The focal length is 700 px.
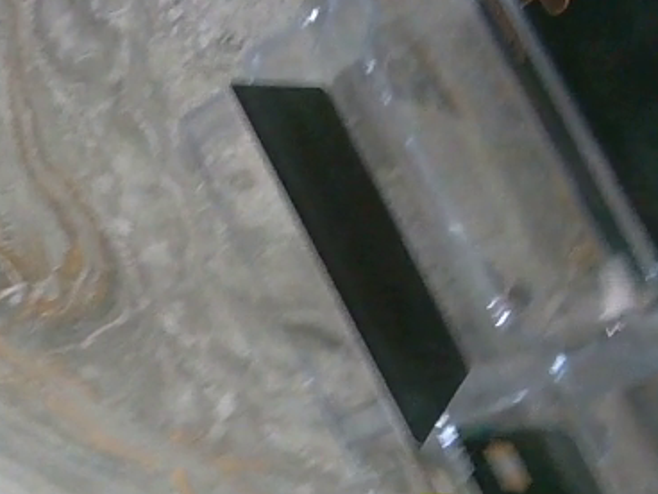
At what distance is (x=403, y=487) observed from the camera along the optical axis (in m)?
0.22

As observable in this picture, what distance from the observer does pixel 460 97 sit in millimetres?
217

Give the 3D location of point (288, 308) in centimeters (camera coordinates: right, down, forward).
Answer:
(-1.3, 1.9, 21.7)

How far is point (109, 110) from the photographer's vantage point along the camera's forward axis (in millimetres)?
218

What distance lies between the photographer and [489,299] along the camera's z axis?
21.6 cm

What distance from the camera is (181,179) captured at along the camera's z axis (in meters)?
0.22

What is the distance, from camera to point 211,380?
217 millimetres

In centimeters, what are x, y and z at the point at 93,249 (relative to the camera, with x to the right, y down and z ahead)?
(-7.6, 0.1, 21.8)

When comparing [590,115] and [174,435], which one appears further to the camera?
[174,435]

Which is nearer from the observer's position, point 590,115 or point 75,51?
point 590,115

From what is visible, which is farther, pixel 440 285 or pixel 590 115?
pixel 440 285

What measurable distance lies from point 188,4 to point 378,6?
59 mm

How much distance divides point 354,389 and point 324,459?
2.4 cm

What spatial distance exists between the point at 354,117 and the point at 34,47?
106 mm

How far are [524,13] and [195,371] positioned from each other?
0.454 ft

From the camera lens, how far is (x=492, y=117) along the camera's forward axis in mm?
217

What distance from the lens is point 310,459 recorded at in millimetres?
217
